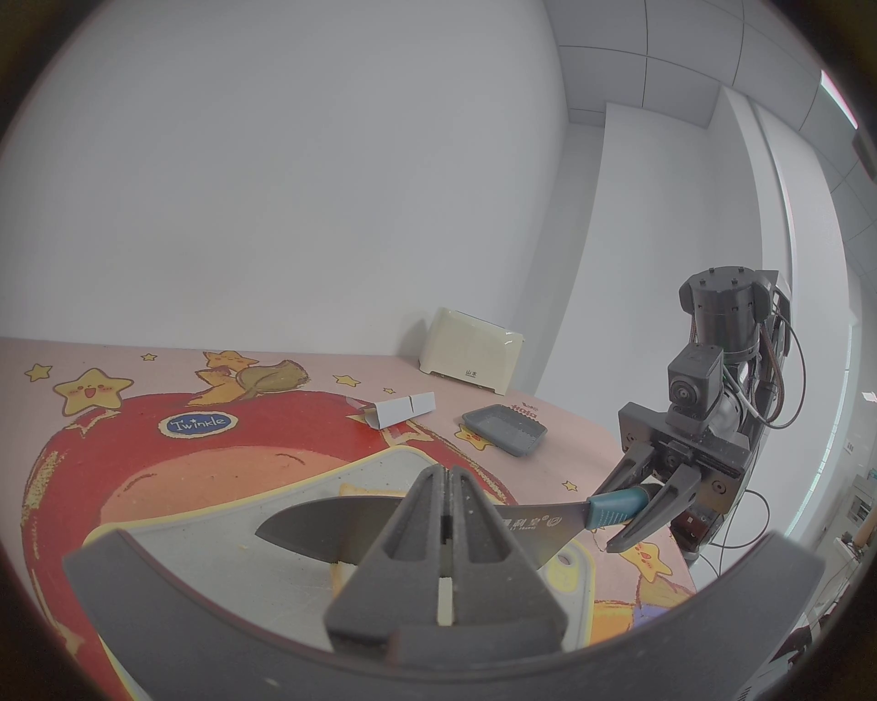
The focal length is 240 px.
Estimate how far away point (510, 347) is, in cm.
58.8
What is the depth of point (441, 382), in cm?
53.9
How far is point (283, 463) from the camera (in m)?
0.148
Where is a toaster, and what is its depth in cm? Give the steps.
Pixel: (467, 349)
Opposite edges: (427, 337), (514, 366)
Apparent size = √((514 − 427)² + (366 − 337)²) = 92 px
True size ≈ 23.3 cm
Distance from the camera = focal length × true size / apparent size = 240 × 23.3 / 92 = 60.8 cm
